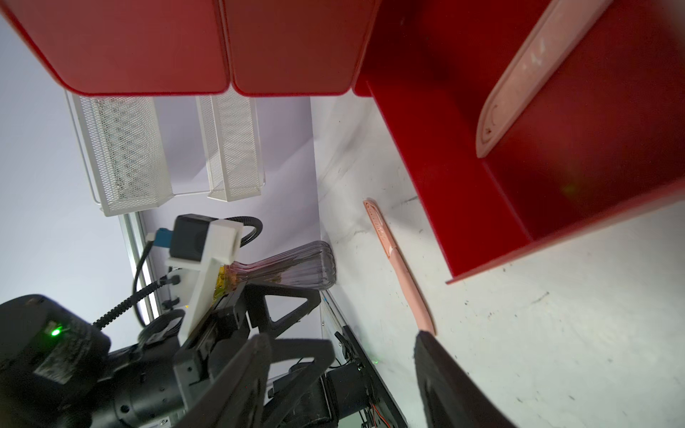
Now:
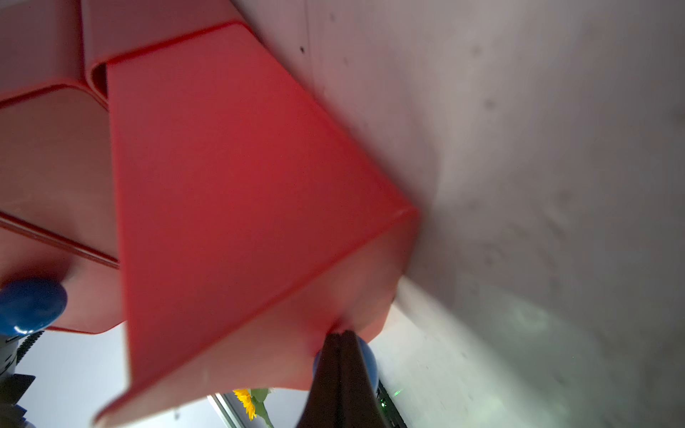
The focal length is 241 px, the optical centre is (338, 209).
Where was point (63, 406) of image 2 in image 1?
out of view
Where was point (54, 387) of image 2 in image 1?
out of view
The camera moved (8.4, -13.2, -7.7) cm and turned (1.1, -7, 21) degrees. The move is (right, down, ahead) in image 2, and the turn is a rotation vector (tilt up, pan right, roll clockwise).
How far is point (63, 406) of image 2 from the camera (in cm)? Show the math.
Match in image 1: out of view, so can't triangulate
Depth ≈ 56.9 cm
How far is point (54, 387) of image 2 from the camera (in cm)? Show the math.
Match in image 1: out of view, so can't triangulate
Depth ≈ 56.2 cm
